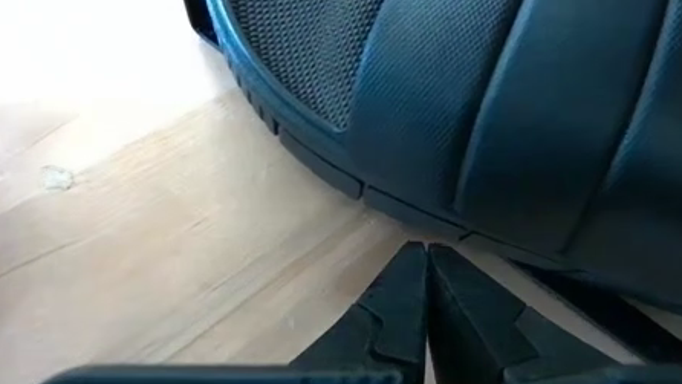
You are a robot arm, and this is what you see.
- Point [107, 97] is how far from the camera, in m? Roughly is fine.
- 0.15 m.
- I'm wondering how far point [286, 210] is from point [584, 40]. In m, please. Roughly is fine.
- 0.08 m.
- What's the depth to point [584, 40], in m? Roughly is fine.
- 0.08 m.
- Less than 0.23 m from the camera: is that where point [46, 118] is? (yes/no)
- Yes.
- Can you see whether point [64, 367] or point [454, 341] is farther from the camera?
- Point [64, 367].
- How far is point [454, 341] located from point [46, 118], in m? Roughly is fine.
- 0.13 m.
